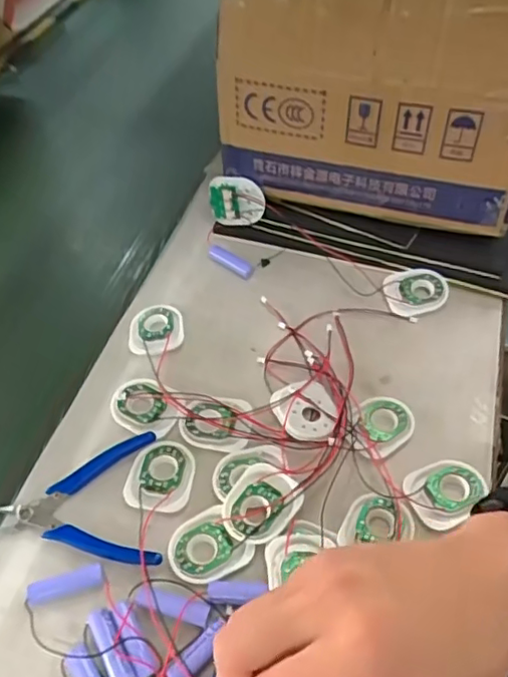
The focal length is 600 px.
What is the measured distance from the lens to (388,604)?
8.81 inches

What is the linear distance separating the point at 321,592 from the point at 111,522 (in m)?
0.242

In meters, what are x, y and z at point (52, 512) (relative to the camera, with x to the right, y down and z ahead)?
(-0.148, 0.128, 0.434)

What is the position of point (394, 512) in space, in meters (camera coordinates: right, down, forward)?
(0.101, 0.125, 0.424)

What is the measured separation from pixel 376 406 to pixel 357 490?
0.256 feet

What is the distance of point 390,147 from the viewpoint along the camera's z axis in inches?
20.79

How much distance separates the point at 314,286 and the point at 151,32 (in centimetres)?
87.3

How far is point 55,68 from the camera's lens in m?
0.986

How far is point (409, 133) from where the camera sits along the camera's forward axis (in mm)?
513

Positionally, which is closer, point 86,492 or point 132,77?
point 86,492

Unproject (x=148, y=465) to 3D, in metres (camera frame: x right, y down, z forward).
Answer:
(-0.081, 0.097, 0.452)

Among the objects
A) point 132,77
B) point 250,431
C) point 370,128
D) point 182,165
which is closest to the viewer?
point 250,431

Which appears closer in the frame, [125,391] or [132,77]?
[125,391]

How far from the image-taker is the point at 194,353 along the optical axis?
20.97 inches

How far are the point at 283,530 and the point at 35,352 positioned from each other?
0.463 m

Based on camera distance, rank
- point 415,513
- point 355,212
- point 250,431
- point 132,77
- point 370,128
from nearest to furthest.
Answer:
point 415,513 < point 250,431 < point 370,128 < point 355,212 < point 132,77

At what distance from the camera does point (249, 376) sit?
0.523m

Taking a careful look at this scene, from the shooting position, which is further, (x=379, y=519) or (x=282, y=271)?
(x=282, y=271)

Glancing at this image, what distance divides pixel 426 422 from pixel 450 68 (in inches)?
10.92

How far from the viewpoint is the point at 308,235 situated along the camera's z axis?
60.9cm

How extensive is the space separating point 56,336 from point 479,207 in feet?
1.660

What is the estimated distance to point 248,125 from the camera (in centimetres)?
55.7

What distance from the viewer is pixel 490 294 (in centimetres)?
56.7
